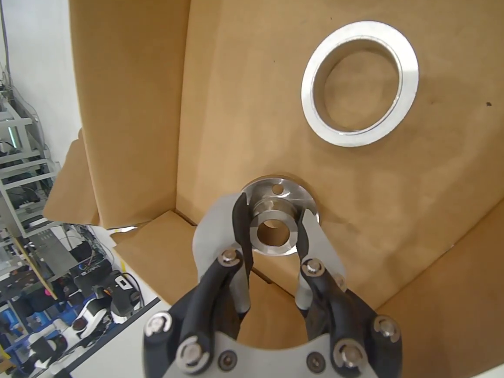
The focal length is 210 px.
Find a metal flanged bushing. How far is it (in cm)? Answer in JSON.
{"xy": [350, 38], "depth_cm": 8.3}
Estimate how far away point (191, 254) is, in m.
0.185
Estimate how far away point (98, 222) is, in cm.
18.8
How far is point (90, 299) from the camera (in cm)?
263.9
